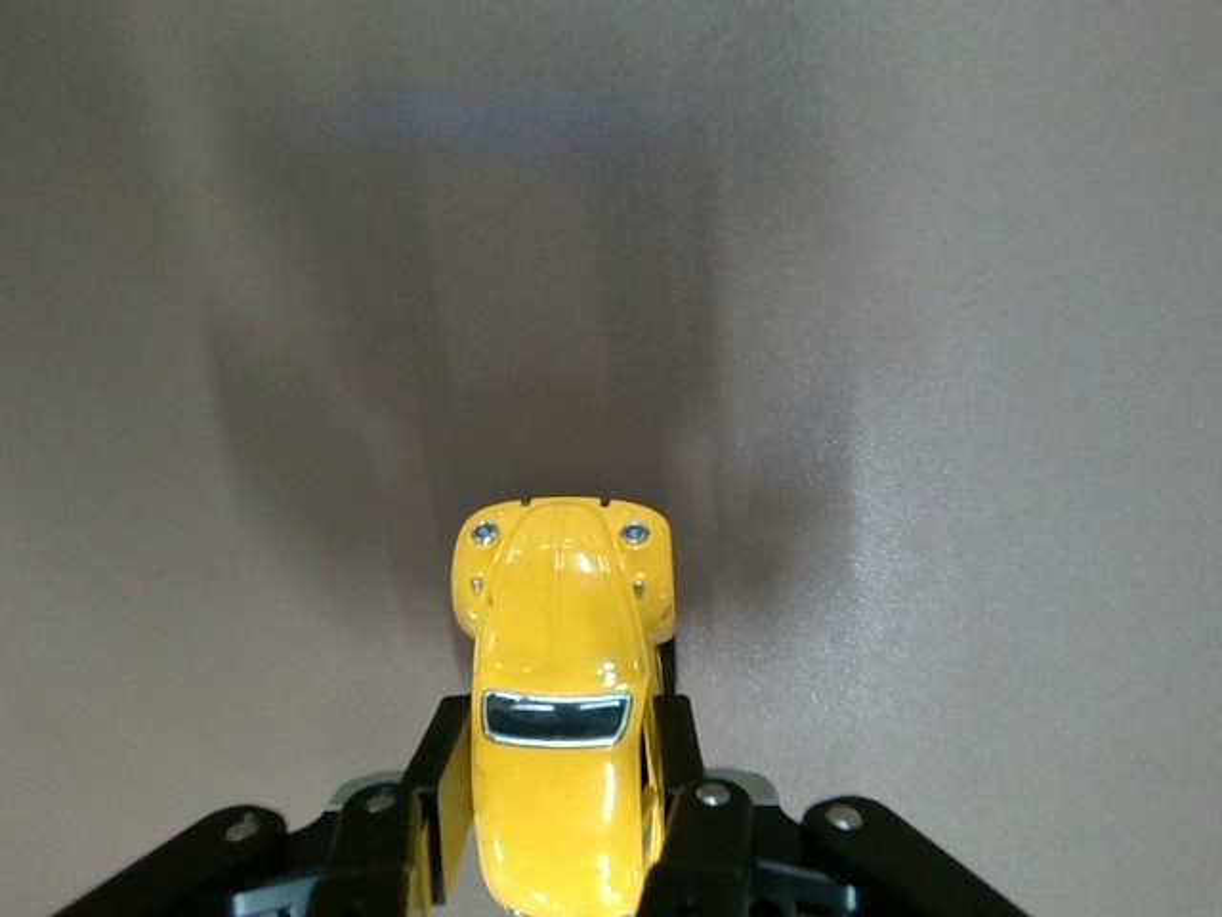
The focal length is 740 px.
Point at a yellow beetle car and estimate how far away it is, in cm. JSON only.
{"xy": [562, 583], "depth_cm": 14.3}
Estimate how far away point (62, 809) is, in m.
0.194
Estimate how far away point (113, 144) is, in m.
0.154
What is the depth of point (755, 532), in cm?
16.0
